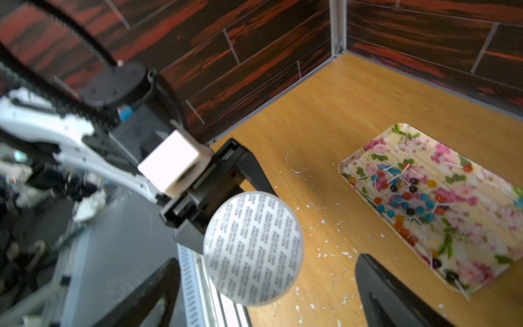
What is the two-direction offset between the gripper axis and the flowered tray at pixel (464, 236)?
35 centimeters right; 17 centimeters down
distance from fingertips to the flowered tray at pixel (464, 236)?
43 centimeters
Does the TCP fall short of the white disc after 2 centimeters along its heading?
no
